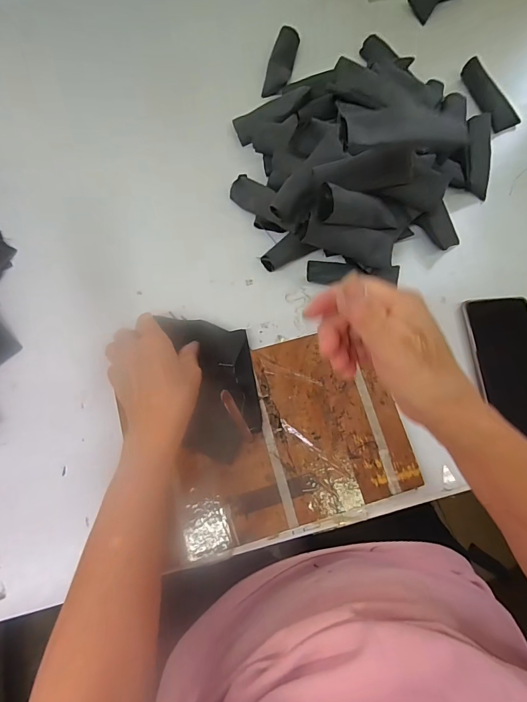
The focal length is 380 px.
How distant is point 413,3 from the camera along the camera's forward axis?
1.828ft

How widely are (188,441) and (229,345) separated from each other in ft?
0.339

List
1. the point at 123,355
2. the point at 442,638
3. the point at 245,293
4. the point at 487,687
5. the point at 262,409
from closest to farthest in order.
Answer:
the point at 487,687 → the point at 442,638 → the point at 123,355 → the point at 262,409 → the point at 245,293

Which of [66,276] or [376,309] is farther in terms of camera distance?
[66,276]

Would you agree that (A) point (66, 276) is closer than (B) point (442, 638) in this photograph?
No

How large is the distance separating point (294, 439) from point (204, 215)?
290 mm

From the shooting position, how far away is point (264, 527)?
0.359m

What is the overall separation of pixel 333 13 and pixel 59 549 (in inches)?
32.36

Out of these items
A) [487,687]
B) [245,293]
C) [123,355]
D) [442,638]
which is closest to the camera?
[487,687]

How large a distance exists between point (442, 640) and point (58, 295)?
1.538 feet

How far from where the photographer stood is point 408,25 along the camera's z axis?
22.26 inches

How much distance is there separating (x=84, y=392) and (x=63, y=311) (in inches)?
3.82

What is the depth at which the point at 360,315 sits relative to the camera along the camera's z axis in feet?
0.737

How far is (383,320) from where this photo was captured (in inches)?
8.84

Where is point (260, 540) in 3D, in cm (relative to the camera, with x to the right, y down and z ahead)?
(-0.2, 18.0, 36.1)

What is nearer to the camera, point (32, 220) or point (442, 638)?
point (442, 638)

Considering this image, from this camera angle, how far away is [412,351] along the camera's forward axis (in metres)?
0.218

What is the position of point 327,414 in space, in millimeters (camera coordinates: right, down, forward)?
(65, 65, 386)

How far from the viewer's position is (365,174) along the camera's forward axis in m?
0.394

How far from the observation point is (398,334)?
0.721 ft

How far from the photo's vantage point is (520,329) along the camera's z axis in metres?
0.425

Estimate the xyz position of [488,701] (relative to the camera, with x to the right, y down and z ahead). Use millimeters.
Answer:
(125, 194, 209)

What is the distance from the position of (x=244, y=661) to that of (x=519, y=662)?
216 millimetres
